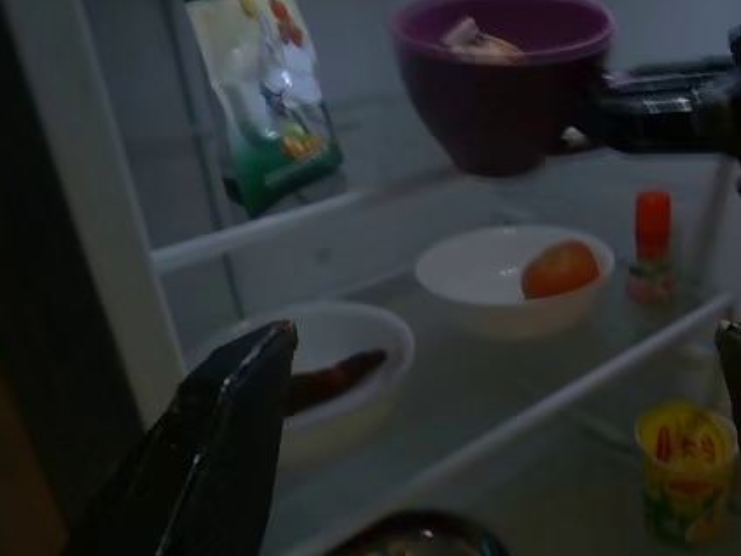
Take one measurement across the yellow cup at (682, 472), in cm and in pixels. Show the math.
True span ≈ 6.4 cm
Edge pixels: (645, 472), (733, 472)
Span in the image = 733 - 645 = 88 px
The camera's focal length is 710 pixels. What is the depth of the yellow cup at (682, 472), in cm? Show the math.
Distance = focal length * true span / span in the image = 710 * 6.4 / 88 = 51.6 cm
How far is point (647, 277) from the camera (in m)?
0.552
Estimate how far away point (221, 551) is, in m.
0.075
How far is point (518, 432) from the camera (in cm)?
44.0
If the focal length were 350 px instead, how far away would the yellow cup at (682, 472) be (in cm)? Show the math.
Distance = focal length * true span / span in the image = 350 * 6.4 / 88 = 25.5 cm
